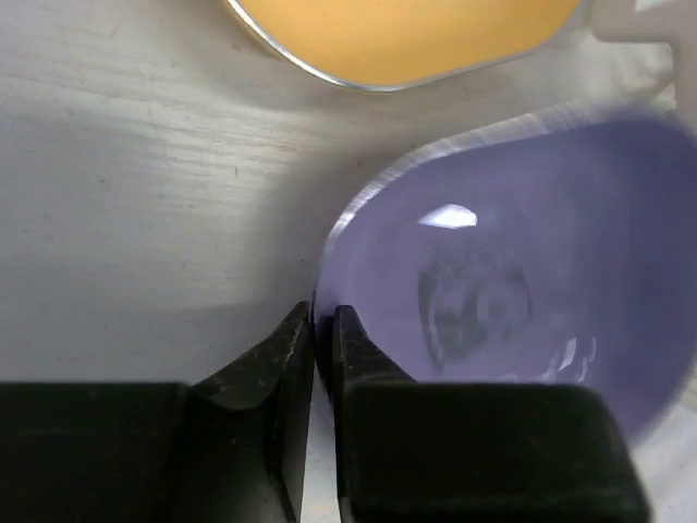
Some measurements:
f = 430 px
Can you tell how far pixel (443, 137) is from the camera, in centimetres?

17 centimetres, roughly.

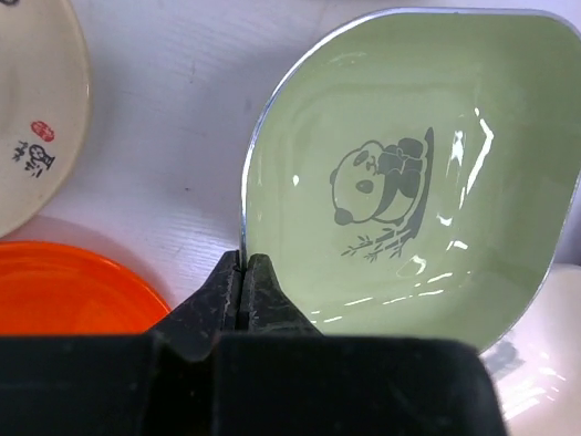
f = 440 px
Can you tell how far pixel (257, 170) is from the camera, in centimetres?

16 centimetres, roughly.

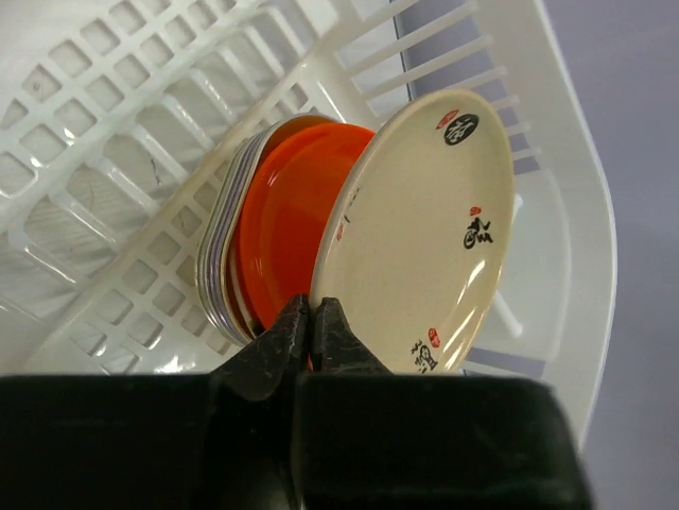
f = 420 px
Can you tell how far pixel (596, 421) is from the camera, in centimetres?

45 centimetres, roughly.

